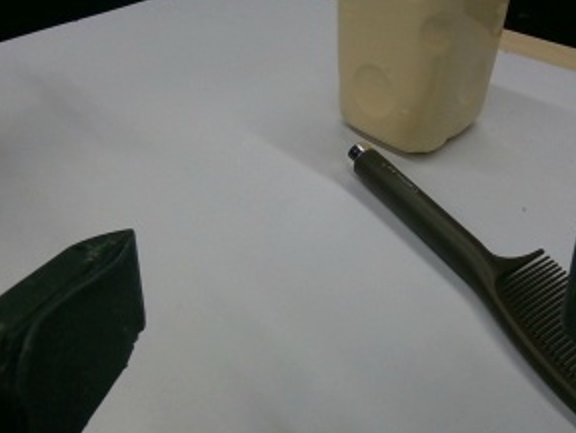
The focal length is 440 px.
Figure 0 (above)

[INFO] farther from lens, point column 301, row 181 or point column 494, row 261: Point column 301, row 181
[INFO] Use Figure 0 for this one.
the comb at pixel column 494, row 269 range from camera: 20 centimetres
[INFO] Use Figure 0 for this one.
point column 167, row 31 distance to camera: 48 centimetres
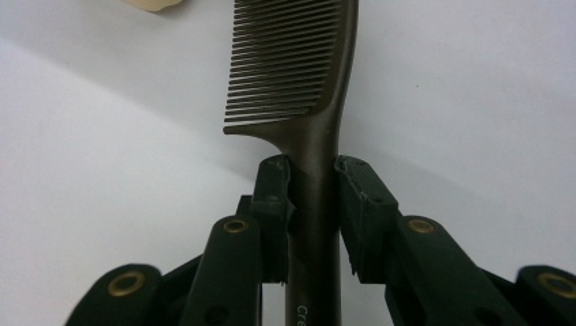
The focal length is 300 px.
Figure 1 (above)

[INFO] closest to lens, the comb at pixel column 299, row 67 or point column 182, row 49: The comb at pixel column 299, row 67
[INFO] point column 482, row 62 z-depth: 15 centimetres
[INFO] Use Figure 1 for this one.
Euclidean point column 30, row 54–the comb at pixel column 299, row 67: 17 centimetres
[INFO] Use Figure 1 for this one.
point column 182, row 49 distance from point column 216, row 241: 13 centimetres
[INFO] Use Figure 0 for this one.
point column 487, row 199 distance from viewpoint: 25 centimetres
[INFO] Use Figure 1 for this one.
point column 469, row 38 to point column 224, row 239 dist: 16 centimetres
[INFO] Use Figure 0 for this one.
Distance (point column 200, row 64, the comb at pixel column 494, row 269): 32 centimetres
